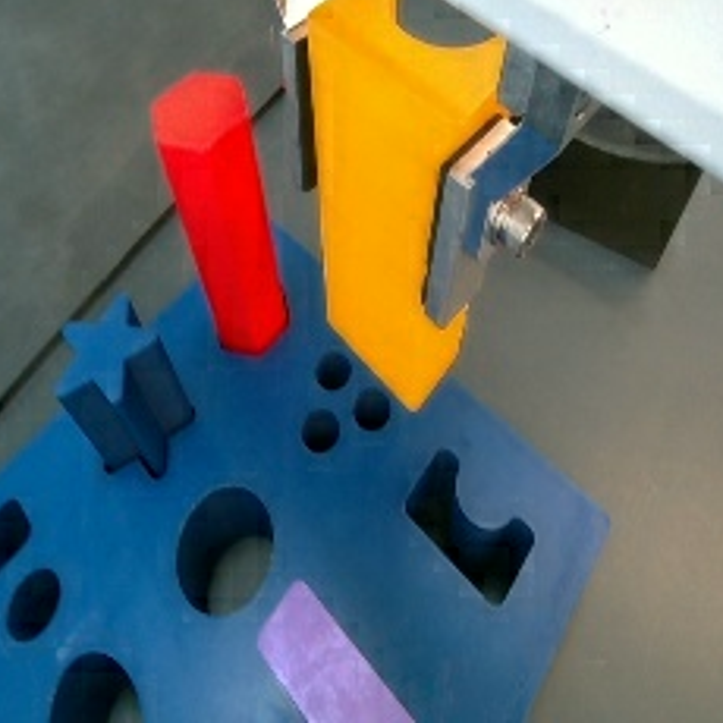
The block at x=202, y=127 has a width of 1.4 in.
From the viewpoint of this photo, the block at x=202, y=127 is 7.5 in away.
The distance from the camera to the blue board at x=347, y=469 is 9.1 in.
